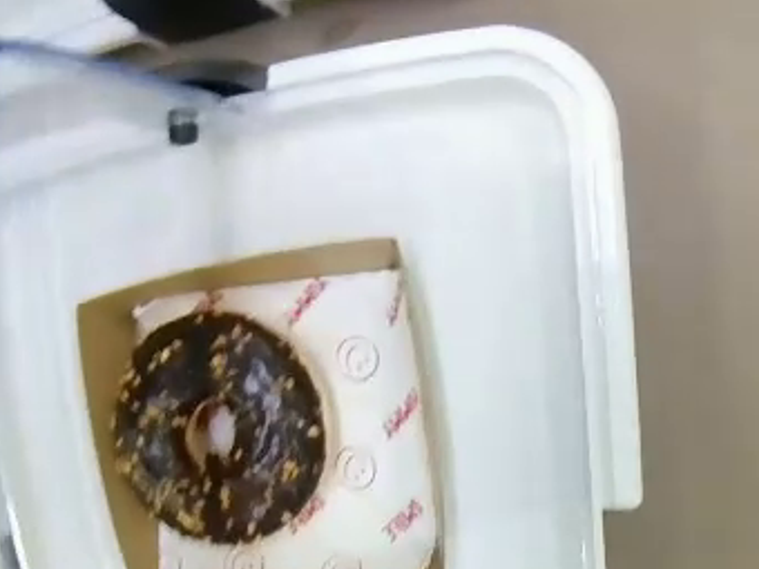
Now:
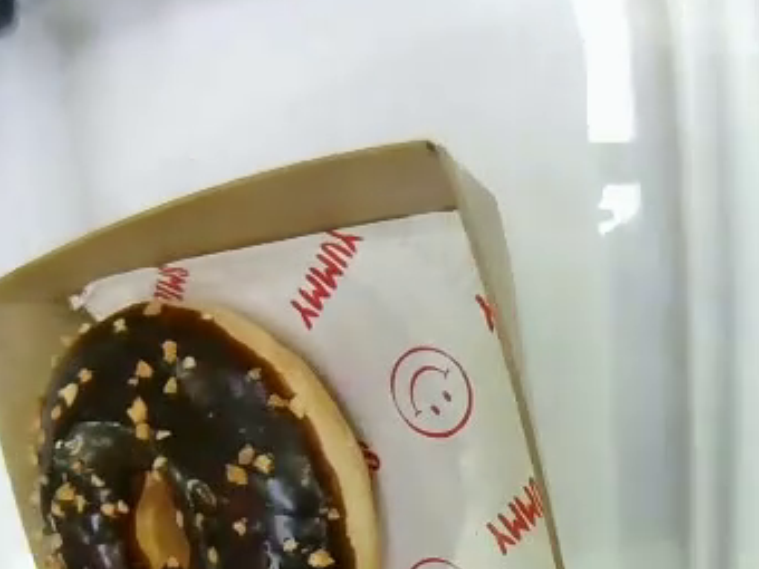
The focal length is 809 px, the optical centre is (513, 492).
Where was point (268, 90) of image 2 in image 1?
[344, 194]
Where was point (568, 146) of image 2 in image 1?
[515, 231]
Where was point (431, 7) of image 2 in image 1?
[438, 149]
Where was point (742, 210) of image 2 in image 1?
[608, 265]
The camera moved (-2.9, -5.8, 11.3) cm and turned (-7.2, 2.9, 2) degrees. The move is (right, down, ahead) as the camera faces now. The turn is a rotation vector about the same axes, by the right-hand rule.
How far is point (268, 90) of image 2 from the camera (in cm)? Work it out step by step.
In image 1: (344, 194)
Lens distortion: too large to triangulate
Estimated depth ~ 16.0 cm
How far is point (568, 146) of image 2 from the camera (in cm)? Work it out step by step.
In image 1: (515, 231)
Lens distortion: too large to triangulate
Estimated depth ~ 16.5 cm
